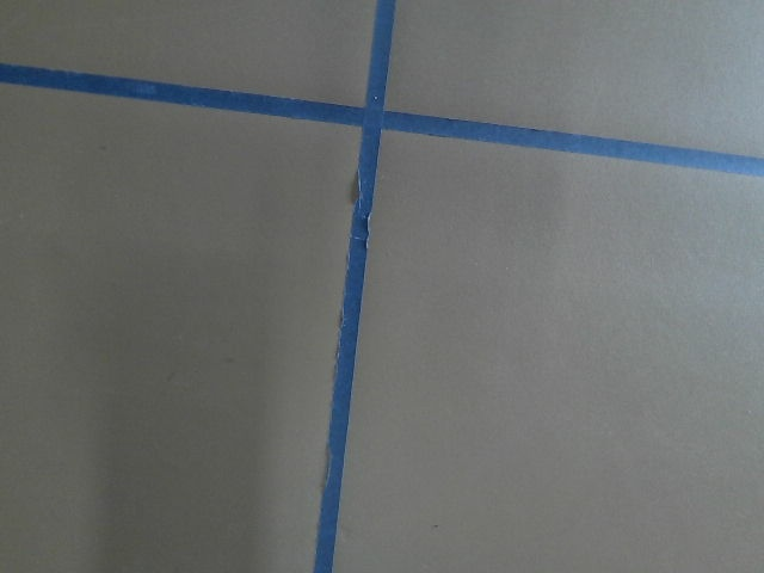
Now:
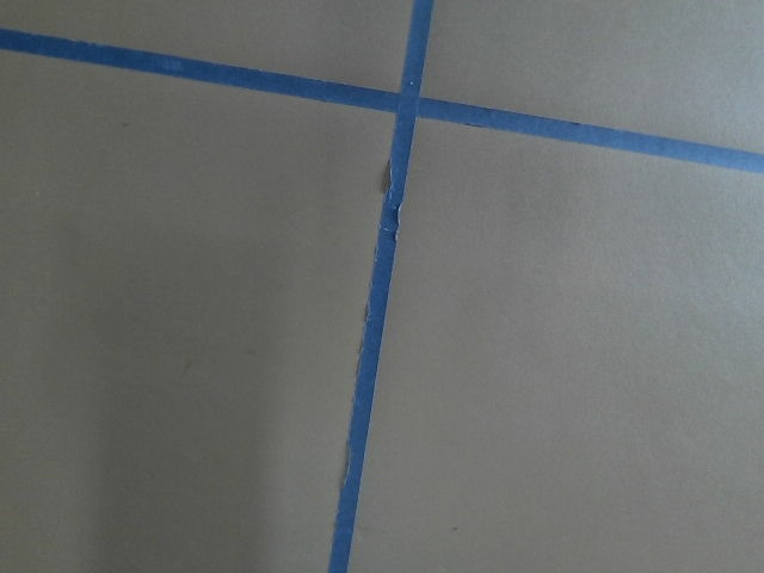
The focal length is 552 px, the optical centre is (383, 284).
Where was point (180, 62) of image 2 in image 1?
[154, 86]
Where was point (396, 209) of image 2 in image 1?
[366, 218]
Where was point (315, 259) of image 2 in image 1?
[290, 269]
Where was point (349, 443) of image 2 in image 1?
[329, 446]
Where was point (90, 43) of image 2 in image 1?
[67, 71]
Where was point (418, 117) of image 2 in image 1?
[383, 130]
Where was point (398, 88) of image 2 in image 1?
[363, 103]
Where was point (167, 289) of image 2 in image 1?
[148, 303]
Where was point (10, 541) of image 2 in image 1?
[4, 552]
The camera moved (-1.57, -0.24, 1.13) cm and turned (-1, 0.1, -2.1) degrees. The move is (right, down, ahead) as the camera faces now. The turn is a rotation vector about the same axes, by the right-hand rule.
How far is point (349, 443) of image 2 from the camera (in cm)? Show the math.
Match in image 1: (329, 446)
Lens distortion: small
Corrected for the turn = (329, 446) rotated by (1, -0.1, 2.1) degrees = (323, 434)
Disparity in x = 323 − 349 = -26 px
Pixels from centre = 323 − 383 = -60 px
Depth = (focal length × move right − pixels from centre × move ahead) ÷ disparity = (552 × (-1.57) − (-60) × 1.13) ÷ (-26) = (-866.64 − (-67.8)) ÷ (-26) = -798.84 ÷ (-26) = 30.7 cm
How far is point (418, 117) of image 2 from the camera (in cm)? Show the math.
Match in image 1: (383, 130)
Lens distortion: small
Corrected for the turn = (383, 130) rotated by (1, -0.1, 2.1) degrees = (388, 120)
Disparity in x = 388 − 418 = -30 px
Pixels from centre = 388 − 383 = 5 px
Depth = (focal length × move right − pixels from centre × move ahead) ÷ disparity = (552 × (-1.57) − 5 × 1.13) ÷ (-30) = (-866.64 − 5.65) ÷ (-30) = -872.29 ÷ (-30) = 29.1 cm
